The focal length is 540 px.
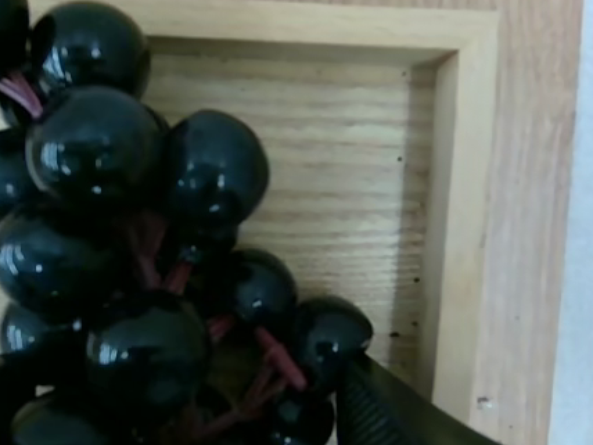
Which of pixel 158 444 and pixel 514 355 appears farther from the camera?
pixel 514 355

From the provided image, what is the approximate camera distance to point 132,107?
3.17 inches

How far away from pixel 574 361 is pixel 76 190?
124 millimetres

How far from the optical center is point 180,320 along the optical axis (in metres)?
0.086

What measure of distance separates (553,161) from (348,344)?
70 mm

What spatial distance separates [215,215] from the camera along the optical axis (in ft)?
0.284

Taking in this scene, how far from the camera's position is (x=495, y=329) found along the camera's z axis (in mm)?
138

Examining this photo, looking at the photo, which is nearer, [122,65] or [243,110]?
[122,65]

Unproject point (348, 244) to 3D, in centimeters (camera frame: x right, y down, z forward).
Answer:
(1.2, 0.5, 12.7)

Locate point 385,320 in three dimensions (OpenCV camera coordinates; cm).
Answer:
(2.1, 2.3, 12.9)

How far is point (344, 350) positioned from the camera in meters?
0.108

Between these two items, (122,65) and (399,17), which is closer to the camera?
(122,65)

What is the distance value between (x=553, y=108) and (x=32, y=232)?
0.390 feet

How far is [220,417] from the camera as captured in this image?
0.104 m

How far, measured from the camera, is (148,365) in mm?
82

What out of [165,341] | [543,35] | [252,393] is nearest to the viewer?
[165,341]

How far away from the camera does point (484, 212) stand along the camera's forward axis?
0.112 meters

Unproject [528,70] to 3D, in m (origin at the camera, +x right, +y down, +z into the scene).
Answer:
(0.055, -0.036, 0.134)

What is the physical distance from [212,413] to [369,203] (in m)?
0.058

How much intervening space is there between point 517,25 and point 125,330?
113mm

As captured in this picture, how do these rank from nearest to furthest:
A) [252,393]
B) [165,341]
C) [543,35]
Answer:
[165,341]
[252,393]
[543,35]

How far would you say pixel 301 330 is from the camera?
108 mm
